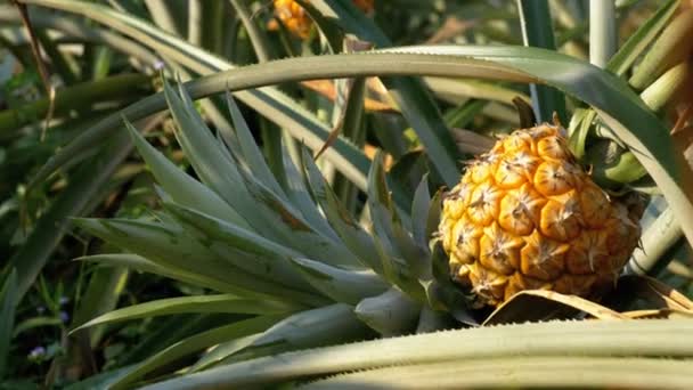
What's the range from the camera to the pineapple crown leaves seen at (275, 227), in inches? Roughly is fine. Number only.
45
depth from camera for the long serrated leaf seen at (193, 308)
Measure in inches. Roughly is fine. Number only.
45
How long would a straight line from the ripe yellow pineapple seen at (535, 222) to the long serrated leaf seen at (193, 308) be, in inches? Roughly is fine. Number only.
9
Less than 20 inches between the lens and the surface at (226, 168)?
No.
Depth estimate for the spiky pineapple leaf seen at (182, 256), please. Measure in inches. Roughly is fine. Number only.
44
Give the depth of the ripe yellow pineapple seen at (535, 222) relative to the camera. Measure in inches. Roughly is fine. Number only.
42
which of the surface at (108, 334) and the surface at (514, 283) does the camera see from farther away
surface at (108, 334)
